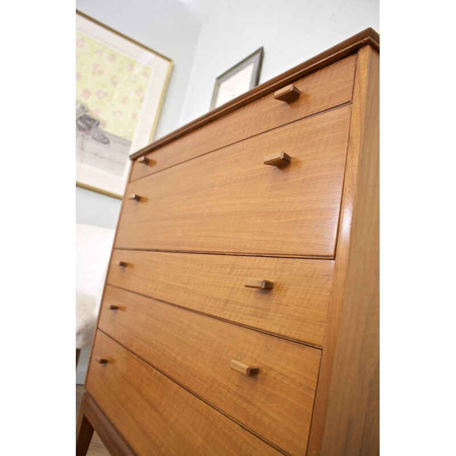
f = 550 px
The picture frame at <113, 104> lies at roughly 262.1 centimeters from the camera.
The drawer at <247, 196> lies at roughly 126.8 centimeters from the camera.
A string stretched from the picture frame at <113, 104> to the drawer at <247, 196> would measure 156.5 centimeters.
